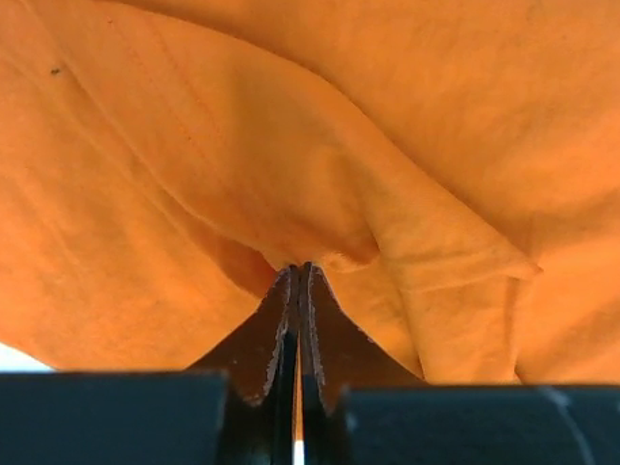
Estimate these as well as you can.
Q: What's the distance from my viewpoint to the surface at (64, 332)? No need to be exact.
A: 17 centimetres.
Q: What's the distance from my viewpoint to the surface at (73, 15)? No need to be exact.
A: 12 centimetres.
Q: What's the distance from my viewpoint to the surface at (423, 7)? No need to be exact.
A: 13 centimetres.
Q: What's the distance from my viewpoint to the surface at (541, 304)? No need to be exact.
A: 19 centimetres.
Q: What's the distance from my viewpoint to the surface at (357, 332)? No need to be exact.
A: 10 centimetres.
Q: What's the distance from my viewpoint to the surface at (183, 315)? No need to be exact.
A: 17 centimetres.
